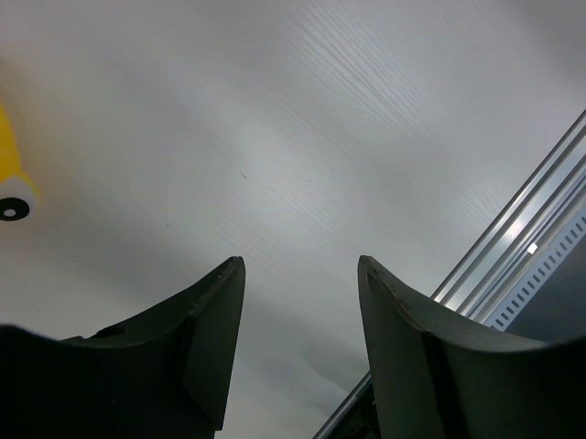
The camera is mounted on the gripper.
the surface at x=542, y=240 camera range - 45.9 cm.
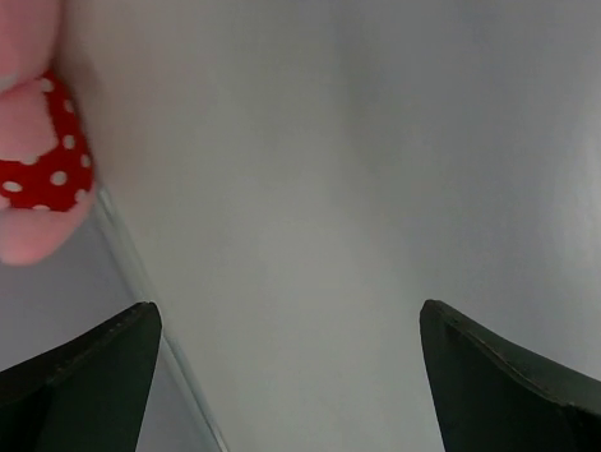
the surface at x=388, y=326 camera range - 25.8 cm.
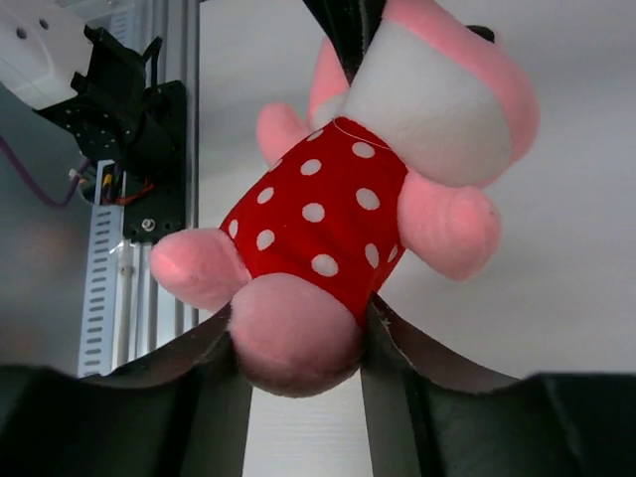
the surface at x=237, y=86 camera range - 45.6 cm.
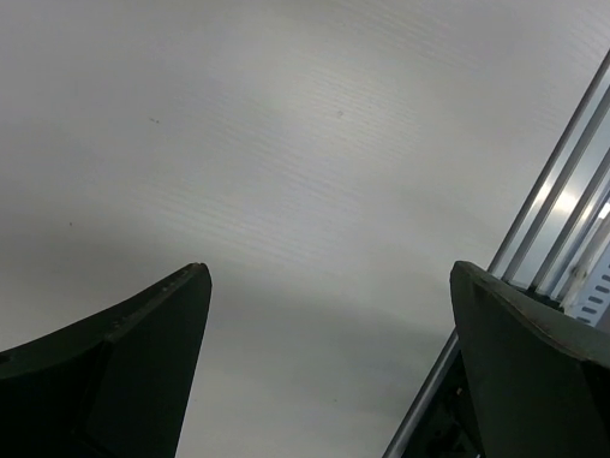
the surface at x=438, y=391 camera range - 40.6 cm.
